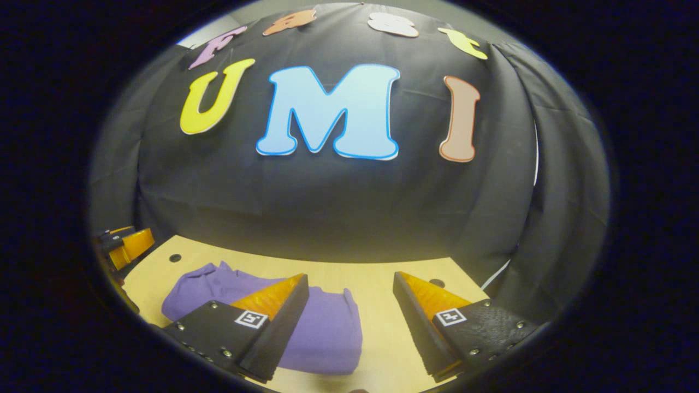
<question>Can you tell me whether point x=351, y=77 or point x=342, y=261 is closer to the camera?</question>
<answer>Point x=351, y=77.</answer>
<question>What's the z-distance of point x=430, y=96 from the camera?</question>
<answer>355 millimeters.</answer>
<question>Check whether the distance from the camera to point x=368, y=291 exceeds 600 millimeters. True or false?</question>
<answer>False.</answer>
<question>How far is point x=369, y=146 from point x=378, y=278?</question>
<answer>395 millimeters.</answer>
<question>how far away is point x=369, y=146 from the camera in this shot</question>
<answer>388 millimeters.</answer>
